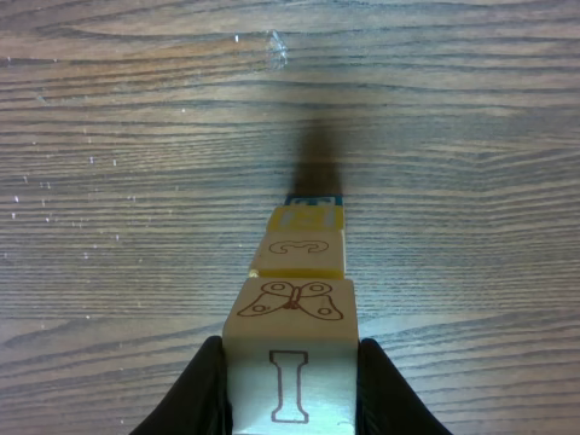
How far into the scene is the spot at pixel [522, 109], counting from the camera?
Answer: 0.179 metres.
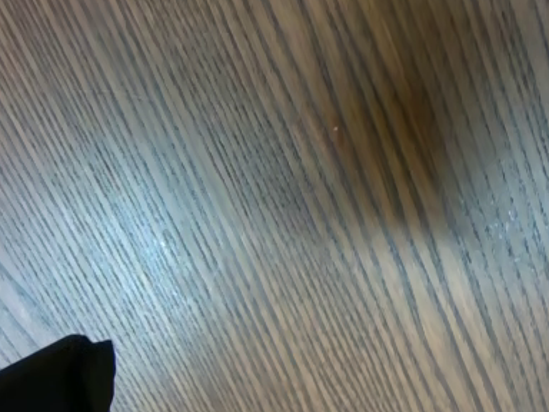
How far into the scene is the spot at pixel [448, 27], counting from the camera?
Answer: 0.136 metres.
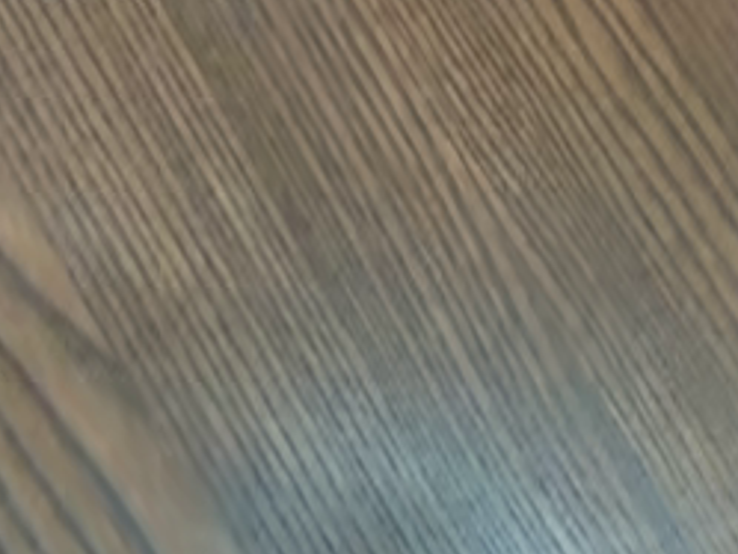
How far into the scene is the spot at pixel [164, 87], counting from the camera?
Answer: 0.226 metres.
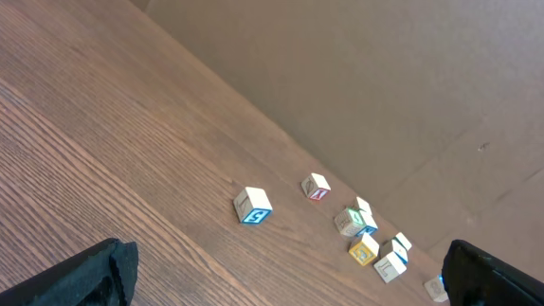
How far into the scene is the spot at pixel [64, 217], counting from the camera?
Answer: 0.240 metres.
